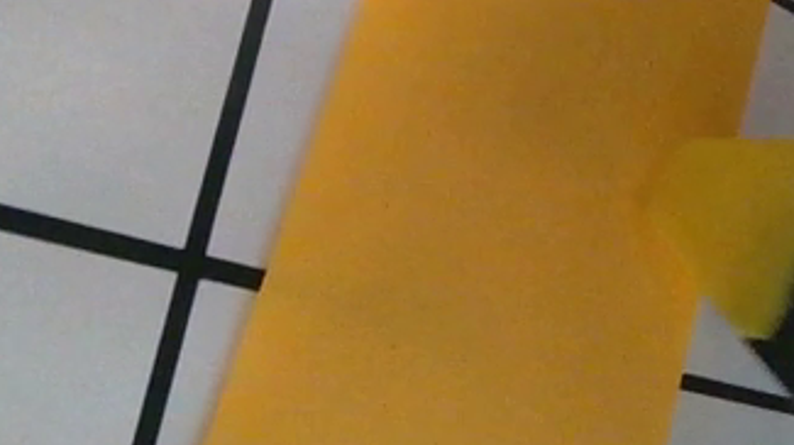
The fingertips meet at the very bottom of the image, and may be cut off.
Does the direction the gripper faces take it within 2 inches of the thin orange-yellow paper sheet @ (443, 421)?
No
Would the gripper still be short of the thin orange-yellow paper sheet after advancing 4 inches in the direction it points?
No
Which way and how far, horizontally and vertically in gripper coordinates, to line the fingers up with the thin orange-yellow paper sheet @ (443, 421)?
0.2 inches right / 2.5 inches down
